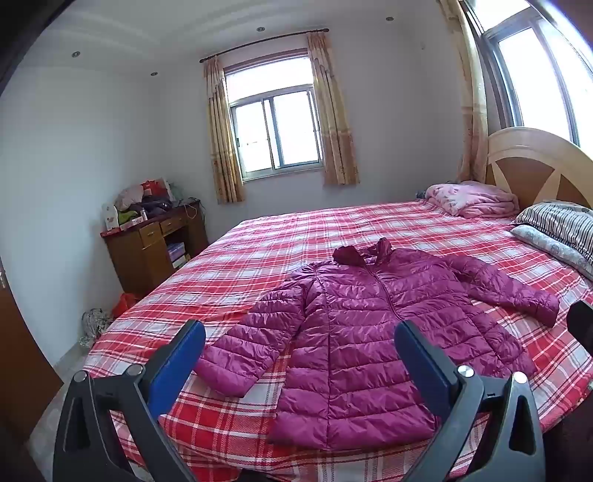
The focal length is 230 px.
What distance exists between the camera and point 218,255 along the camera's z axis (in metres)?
1.041

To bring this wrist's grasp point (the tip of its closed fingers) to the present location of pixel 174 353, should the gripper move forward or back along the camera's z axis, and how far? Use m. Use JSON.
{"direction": "back", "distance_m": 0.048}

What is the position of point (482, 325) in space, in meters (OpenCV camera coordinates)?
(0.366, 0.138, 0.330)

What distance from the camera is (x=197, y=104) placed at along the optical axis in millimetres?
2143

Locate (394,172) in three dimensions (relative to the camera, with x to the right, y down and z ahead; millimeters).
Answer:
(1037, -893, 2193)

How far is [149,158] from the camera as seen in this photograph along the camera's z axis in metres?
2.201

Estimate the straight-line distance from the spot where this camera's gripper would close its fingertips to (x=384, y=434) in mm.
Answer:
246

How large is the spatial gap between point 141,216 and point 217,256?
48.47 inches

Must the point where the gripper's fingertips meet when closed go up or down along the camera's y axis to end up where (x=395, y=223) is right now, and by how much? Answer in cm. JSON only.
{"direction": "up", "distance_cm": 19.9}

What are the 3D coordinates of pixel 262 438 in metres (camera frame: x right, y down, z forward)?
(-0.054, 0.269, 0.254)

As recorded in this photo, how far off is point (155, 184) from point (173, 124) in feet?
2.899

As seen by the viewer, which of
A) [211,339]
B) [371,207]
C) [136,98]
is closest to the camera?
[211,339]

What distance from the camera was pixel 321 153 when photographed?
89.50 inches

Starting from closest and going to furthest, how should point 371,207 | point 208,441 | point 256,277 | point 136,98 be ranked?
point 208,441 < point 256,277 < point 371,207 < point 136,98

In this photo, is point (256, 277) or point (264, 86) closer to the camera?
point (256, 277)

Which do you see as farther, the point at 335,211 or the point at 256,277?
the point at 335,211

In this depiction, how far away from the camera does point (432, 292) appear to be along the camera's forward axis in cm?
46.4

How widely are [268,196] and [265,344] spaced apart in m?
2.253

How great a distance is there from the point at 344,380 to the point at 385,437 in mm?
122

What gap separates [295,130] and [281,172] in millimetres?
522

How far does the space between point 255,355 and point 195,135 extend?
9.107 ft

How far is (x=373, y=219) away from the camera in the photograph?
1.231 meters

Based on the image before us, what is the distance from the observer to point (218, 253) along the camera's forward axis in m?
1.070

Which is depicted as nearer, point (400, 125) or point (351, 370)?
point (351, 370)

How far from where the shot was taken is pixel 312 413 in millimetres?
270

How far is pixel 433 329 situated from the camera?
0.365 metres

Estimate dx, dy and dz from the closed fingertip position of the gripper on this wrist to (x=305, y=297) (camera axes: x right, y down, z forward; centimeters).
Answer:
(1.8, 6.5, 41.0)
